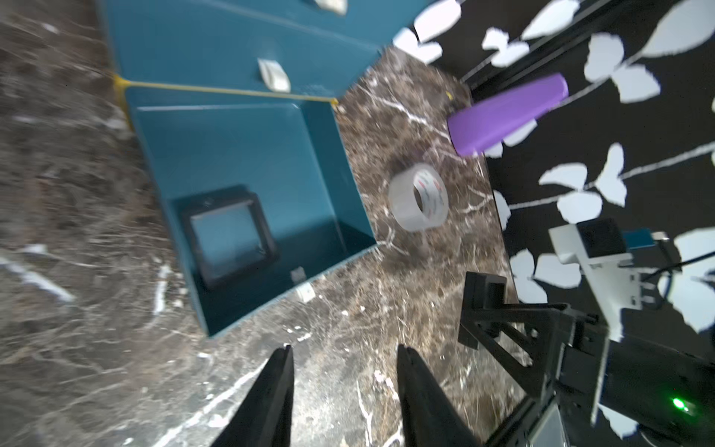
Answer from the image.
Which is closer to the camera if you compare the spot at (194, 165) and the spot at (296, 266)?
=> the spot at (194, 165)
Which sits closer to the camera, the spot at (395, 22) or the spot at (250, 170), in this frame?
=> the spot at (395, 22)
The spot at (639, 374) or the spot at (474, 296), farther from camera?
=> the spot at (474, 296)
Tell me the distance between the camera and the spot at (561, 51). Round it.
=> 23 inches
How far does the spot at (474, 296) sit from the spot at (296, 266)? Round it.
=> 8 inches
